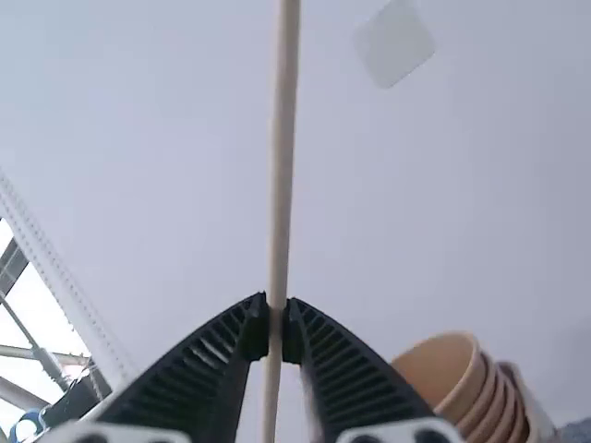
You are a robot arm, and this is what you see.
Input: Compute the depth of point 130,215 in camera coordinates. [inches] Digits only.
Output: 20.6
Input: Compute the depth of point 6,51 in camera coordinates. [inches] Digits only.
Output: 20.0
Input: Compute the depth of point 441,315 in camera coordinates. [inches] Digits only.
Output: 16.2
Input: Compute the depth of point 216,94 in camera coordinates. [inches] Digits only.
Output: 17.6
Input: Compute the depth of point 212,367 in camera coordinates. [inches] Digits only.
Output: 3.6
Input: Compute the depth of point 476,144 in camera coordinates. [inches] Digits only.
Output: 14.0
